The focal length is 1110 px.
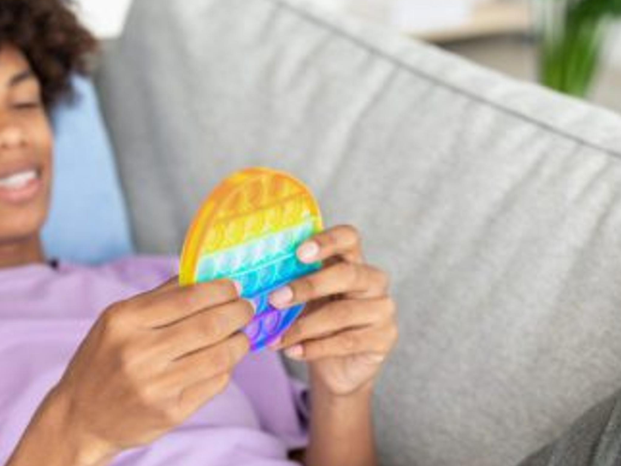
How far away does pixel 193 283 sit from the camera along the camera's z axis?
2.89 feet

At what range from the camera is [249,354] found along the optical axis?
138 centimetres

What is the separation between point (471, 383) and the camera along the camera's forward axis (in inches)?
49.9

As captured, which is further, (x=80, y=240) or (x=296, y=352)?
(x=80, y=240)

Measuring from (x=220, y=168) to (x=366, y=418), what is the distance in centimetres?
50

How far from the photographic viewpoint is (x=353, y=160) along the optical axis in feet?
4.76

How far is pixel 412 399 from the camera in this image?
1.33 meters

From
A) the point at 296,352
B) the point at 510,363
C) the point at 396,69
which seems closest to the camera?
the point at 296,352

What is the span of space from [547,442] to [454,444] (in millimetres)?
121

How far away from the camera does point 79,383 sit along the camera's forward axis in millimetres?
859

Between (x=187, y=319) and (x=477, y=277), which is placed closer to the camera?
(x=187, y=319)

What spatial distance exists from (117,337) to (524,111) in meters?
0.71

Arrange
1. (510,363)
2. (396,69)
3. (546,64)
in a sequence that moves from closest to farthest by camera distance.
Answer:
(510,363) < (396,69) < (546,64)

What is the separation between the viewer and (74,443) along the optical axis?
0.87 metres

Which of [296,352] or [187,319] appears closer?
[187,319]

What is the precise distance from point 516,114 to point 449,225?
16 cm

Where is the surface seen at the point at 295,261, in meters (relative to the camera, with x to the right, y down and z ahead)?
(-0.01, 0.03, 1.00)

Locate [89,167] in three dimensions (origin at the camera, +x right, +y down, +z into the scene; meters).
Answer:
(-0.34, -0.10, 1.68)

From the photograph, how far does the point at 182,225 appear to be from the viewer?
1650 millimetres

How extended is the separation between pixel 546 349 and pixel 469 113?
1.08ft

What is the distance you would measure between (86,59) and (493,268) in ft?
2.50

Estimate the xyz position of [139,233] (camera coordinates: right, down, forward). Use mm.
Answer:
(-271, 1, 1743)

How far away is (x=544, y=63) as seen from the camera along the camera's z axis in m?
3.25
